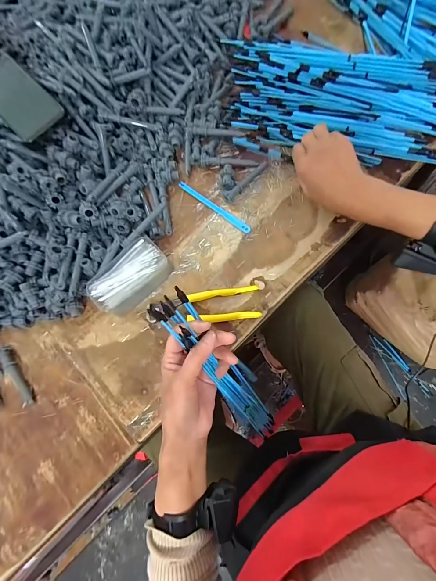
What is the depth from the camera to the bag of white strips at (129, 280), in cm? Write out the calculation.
Edge pixels: (99, 309), (162, 251)
True size parallel to the image plane ≈ 12.7 cm
Size in the image = √((162 - 99)² + (309 - 251)²) = 86 px
Focal length ≈ 280 px
Depth = focal length × true size / size in the image = 280 × 12.7 / 86 = 41.3 cm
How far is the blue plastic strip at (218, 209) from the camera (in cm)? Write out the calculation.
Edge pixels: (178, 183), (251, 232)
True size parallel to the image plane ≈ 13.9 cm
Size in the image = √((251 - 178)² + (232 - 183)²) = 88 px
Depth = focal length × true size / size in the image = 280 × 13.9 / 88 = 44.2 cm
